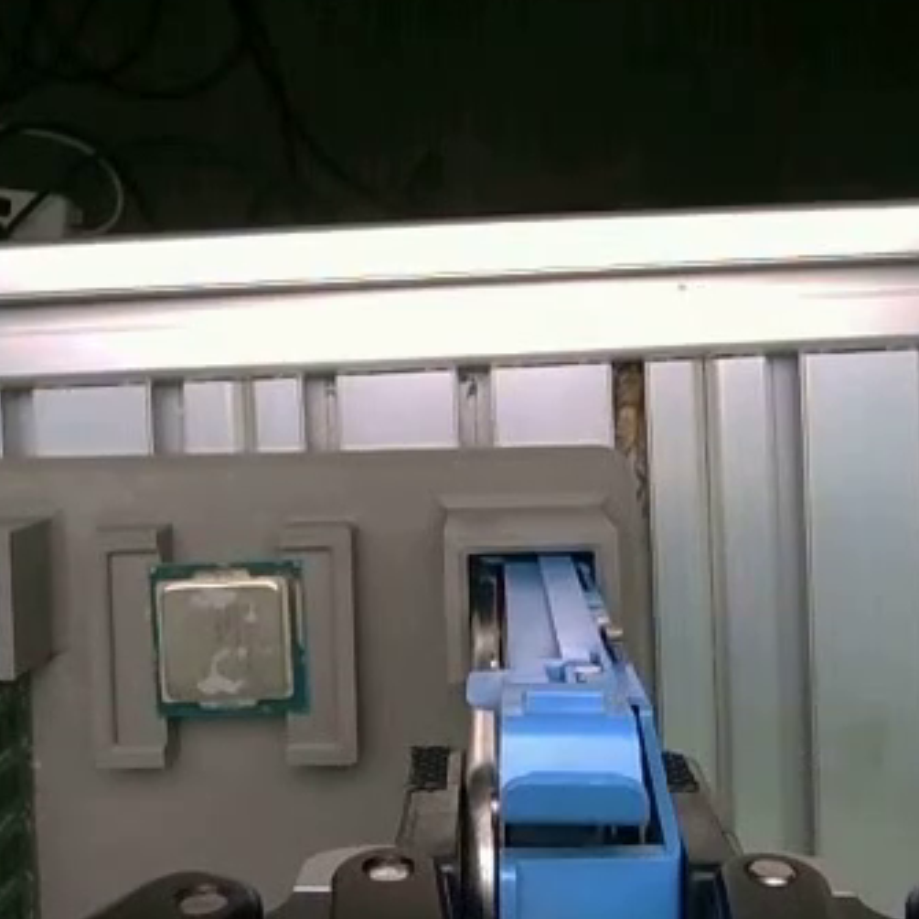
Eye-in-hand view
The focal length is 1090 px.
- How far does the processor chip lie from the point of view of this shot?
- Estimated at 262 millimeters.
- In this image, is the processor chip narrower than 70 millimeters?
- yes
